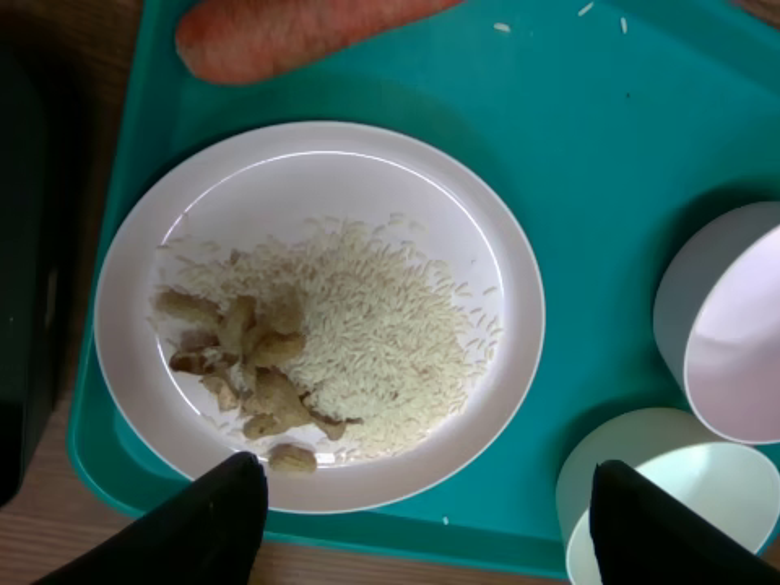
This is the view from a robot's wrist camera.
How far ahead of the fingertips is the plate near (290,179), measured along the gripper's pointing direction? Answer in inches. Leave out the unit. -> 5.4
How much space is there between your fingertips and the orange carrot near (246,39)? Answer in inches. Leave out the unit. -> 5.8
what correction lines the end effector up with the plate near (290,179)? horizontal and vertical
Answer in inches. Leave out the unit. Use signs: + is left and down. -> 2.2, -0.8
